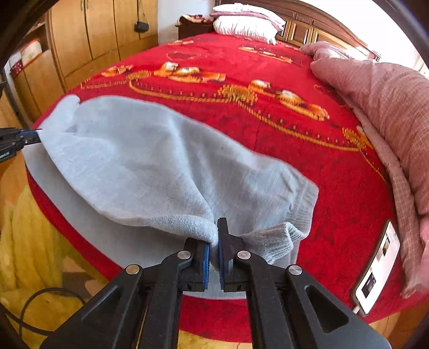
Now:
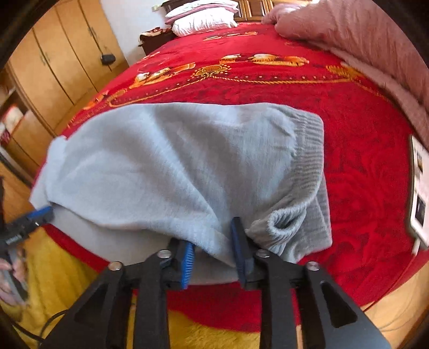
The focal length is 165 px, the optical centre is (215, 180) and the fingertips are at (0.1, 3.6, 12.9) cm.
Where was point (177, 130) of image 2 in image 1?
[198, 152]
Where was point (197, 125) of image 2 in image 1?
[219, 155]
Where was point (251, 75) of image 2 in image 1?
[273, 116]
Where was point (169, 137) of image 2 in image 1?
[188, 154]
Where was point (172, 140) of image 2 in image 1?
[190, 158]
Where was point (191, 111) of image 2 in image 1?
[218, 141]
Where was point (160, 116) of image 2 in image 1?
[185, 132]
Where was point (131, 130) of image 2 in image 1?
[152, 130]
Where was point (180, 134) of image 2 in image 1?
[199, 156]
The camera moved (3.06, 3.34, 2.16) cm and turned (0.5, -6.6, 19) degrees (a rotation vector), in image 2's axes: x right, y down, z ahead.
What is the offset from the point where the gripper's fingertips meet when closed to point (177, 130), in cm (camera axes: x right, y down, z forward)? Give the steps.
Match in image 1: (198, 152)
Lens distortion: small
Without the rotation = (198, 152) rotated by (-0.5, 6.6, -19) degrees = (209, 158)
Disparity in x = 209 - 177 = 32 px
Pixels from centre = 209 - 215 = -6 px
Depth = (focal length * move right - pixels from centre * move ahead) / disparity = (165 * 3.06 - (-6) * 2.16) / 32 = (504.9 - (-12.96)) / 32 = 517.86 / 32 = 16.2 cm
Right of the camera: about -3.9 cm
Down from the camera: about -5.1 cm
Offset = (right, down, depth) - fingertips = (-3.9, -5.1, 16.2) - (0.1, 3.6, 12.9) = (-4.0, -8.7, 3.3) cm
Would closing now pinch that exact spot? no
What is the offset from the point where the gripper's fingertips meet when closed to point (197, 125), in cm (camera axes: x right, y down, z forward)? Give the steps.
Match in image 1: (219, 155)
Lens distortion: small
Without the rotation = (219, 155) rotated by (-0.5, 6.6, -19) degrees = (230, 153)
Disparity in x = 230 - 197 = 33 px
Pixels from centre = 230 - 215 = 15 px
Depth = (focal length * move right - pixels from centre * move ahead) / disparity = (165 * 3.06 - 15 * 2.16) / 33 = (504.9 - 32.4) / 33 = 472.5 / 33 = 14.3 cm
Right of the camera: about -1.6 cm
Down from the camera: about -5.0 cm
Offset = (right, down, depth) - fingertips = (-1.6, -5.0, 14.3) - (0.1, 3.6, 12.9) = (-1.7, -8.6, 1.4) cm
Would closing now pinch that exact spot? no
